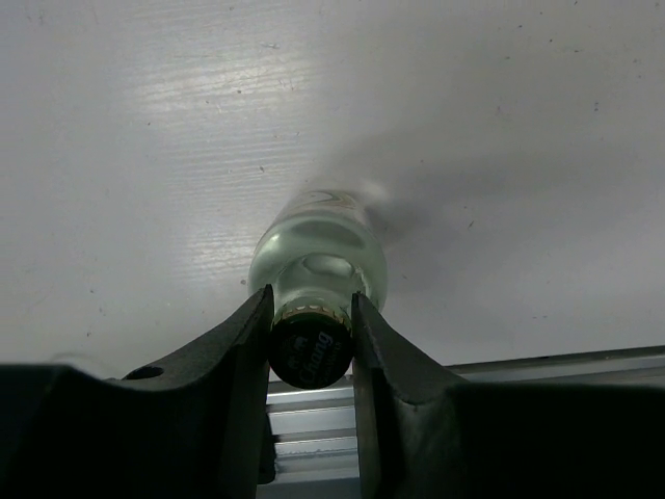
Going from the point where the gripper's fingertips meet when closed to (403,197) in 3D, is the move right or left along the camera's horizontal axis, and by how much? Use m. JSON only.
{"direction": "right", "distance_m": 0.056}

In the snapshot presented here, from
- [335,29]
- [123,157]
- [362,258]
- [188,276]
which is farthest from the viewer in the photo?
[188,276]

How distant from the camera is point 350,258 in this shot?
16.7 cm

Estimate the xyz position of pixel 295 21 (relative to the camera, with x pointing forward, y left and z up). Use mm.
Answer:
(250, 22, 143)

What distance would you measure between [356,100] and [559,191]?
0.496ft

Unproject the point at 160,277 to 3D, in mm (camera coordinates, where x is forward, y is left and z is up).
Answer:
(298, 125, -18)

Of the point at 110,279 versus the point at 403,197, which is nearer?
the point at 403,197

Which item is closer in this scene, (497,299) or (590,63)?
(590,63)

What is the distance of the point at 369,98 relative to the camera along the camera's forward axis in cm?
26.1

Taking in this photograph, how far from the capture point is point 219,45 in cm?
25.4

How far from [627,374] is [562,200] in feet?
0.497

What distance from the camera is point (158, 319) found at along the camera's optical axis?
0.308 m

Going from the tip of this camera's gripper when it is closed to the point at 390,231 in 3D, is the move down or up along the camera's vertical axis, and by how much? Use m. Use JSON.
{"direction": "up", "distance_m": 0.032}

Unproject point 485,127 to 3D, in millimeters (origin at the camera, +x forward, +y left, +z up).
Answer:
(265, -101, 82)

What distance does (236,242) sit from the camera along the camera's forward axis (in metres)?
0.290

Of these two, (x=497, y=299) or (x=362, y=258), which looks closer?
(x=362, y=258)

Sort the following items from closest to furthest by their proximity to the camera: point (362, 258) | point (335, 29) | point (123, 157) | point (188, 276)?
point (362, 258) → point (335, 29) → point (123, 157) → point (188, 276)

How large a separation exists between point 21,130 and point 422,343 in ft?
1.046

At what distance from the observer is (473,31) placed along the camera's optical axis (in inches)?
9.82

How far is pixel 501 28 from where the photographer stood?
9.79 inches

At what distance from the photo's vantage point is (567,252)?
11.31 inches

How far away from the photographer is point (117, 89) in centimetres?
26.3

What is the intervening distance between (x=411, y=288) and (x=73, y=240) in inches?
9.77

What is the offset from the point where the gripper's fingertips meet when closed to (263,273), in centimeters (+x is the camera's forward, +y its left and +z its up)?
(2.0, 2.2, 0.9)

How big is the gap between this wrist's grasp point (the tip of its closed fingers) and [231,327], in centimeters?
4.5

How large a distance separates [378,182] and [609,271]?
180mm

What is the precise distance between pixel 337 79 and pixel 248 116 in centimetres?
6.2
